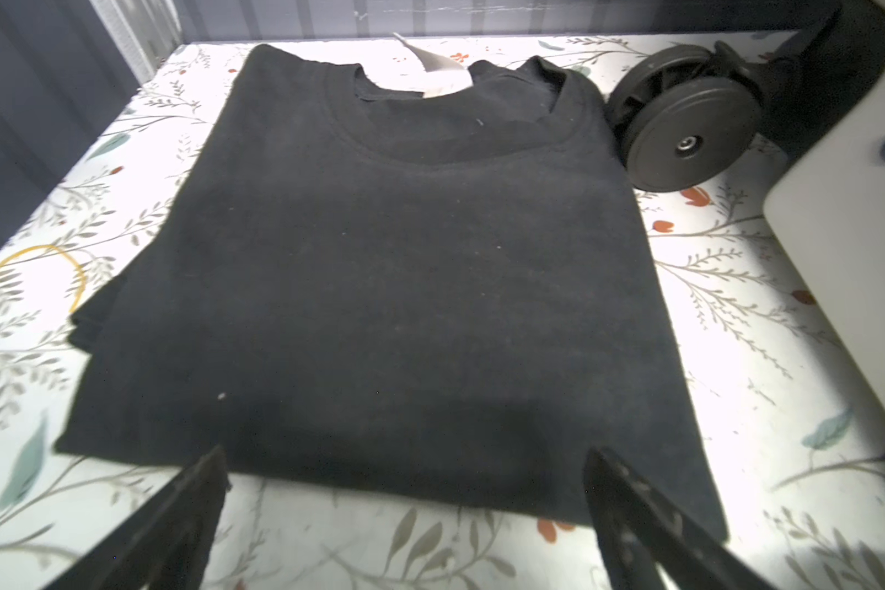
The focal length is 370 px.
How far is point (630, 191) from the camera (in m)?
0.187
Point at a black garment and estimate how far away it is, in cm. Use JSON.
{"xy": [387, 310], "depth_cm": 14.7}
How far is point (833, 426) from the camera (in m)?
0.137
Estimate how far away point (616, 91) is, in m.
0.202
